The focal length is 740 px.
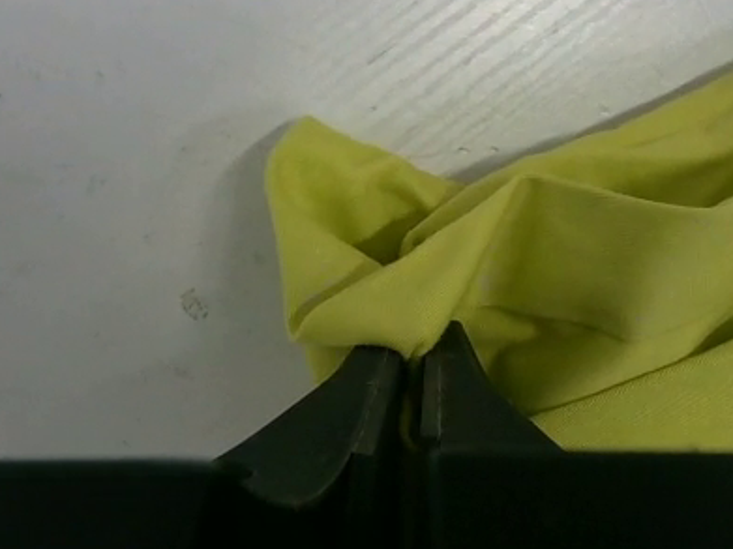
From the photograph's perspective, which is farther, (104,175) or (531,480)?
(104,175)

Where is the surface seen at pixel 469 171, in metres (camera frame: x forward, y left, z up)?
(0.162, -0.023, 0.023)

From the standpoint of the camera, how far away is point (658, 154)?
0.509ft

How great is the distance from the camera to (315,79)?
154mm

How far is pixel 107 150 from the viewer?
15.4 cm

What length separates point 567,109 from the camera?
16.0 cm

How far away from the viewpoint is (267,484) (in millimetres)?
71

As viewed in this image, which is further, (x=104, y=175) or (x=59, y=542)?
(x=104, y=175)

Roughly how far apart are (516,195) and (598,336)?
38mm

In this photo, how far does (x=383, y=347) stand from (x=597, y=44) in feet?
0.28

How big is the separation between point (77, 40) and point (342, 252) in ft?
0.22

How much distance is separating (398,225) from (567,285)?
39 mm

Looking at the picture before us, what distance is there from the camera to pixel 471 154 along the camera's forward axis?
0.16 metres

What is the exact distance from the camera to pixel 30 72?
149 mm

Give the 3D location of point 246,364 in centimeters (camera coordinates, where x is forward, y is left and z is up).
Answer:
(16.9, 2.6, -2.0)

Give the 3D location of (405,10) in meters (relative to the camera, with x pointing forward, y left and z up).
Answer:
(0.152, -0.008, 0.055)

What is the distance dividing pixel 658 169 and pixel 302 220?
7.8cm

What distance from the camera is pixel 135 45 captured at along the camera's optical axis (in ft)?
0.49

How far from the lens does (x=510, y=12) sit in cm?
15.3

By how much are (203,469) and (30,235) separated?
13.1cm
